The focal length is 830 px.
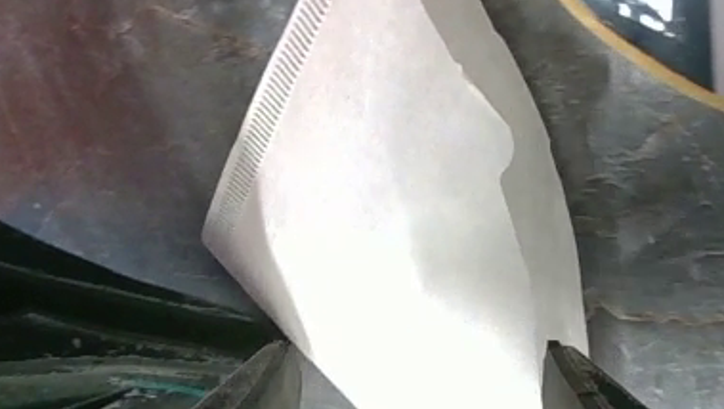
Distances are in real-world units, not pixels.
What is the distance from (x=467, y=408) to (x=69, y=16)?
0.148 metres

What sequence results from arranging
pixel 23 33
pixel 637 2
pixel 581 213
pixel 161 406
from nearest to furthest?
pixel 637 2
pixel 581 213
pixel 161 406
pixel 23 33

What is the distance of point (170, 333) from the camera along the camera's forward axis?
8.22 inches

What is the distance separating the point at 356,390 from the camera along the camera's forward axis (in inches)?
8.17

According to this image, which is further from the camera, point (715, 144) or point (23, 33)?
point (23, 33)

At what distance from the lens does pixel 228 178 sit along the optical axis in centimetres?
21.0

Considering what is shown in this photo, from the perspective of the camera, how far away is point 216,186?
0.216 metres

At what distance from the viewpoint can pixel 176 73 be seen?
211mm

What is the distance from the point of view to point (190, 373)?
0.204 metres

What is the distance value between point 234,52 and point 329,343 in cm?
7.3

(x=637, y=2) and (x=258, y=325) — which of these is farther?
(x=258, y=325)

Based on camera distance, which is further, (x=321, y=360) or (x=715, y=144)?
(x=321, y=360)

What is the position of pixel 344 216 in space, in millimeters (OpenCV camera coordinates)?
(-3, 3, 183)

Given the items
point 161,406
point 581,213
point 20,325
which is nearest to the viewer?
point 581,213

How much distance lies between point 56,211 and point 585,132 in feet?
0.660

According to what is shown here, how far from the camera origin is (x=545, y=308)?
0.154 meters

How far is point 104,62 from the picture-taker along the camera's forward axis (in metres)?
0.230

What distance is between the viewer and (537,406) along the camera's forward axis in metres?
0.166

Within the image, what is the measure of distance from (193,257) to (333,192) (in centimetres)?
7.4

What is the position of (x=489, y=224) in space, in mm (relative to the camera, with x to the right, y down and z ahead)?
(24, 4, 154)

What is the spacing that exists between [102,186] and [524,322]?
0.151 metres

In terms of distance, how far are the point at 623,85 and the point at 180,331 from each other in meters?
0.127

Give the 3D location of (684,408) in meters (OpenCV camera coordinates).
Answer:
(0.061, 0.038, 0.148)
